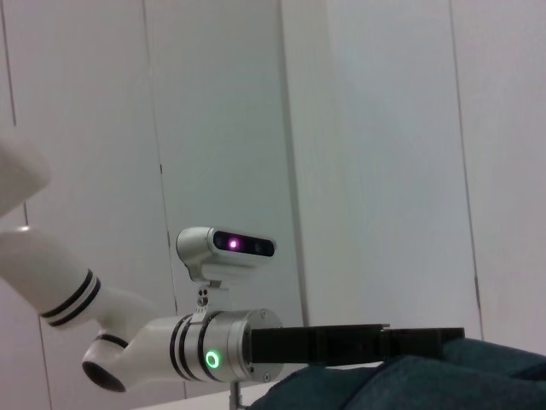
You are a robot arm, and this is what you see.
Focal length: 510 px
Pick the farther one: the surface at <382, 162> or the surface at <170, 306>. the surface at <170, 306>
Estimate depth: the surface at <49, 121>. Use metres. approx. 1.41 m
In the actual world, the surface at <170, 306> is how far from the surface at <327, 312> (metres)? approx. 0.46 m
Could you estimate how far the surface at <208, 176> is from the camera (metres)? approx. 1.49 m
